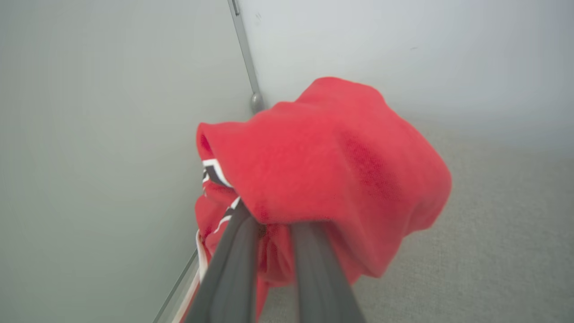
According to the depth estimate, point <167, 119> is 35.7 cm from the camera.
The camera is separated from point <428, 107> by 44.5 cm.
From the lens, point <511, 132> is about 40.1 cm away.
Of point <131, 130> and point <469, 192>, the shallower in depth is point <469, 192>.
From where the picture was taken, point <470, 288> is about 20.2 cm away.
